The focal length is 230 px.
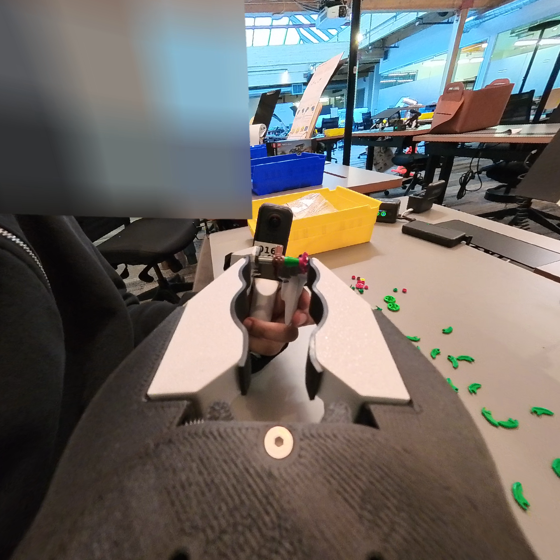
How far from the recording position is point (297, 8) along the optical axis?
4724mm

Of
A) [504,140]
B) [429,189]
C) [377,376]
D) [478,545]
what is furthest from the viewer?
[504,140]

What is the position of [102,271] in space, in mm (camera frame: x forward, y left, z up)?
(239, 180, 9)

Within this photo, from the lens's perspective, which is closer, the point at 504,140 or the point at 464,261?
the point at 464,261

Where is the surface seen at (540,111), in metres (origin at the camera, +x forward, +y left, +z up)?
(2.273, -2.516, 1.632)

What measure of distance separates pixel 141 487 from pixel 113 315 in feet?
0.774

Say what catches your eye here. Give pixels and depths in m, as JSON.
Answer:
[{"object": "black power bank", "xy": [433, 233], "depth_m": 0.566}, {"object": "stem", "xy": [285, 260], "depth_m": 0.148}, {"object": "yellow bin", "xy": [333, 224], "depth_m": 0.541}, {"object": "grey table", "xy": [454, 288], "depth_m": 0.423}]

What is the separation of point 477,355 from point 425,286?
15.6 cm

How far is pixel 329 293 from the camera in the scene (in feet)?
0.332

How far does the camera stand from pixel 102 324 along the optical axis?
22.4 cm

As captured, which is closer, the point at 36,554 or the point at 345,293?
the point at 36,554

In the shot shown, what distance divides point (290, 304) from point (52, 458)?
0.190 metres

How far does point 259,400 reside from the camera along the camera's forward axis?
28.3 centimetres

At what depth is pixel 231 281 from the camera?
0.354 ft

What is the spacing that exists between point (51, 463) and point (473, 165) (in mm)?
5419

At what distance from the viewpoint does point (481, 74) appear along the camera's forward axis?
4982mm

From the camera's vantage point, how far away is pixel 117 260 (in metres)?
1.068

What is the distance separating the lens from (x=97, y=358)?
0.208m
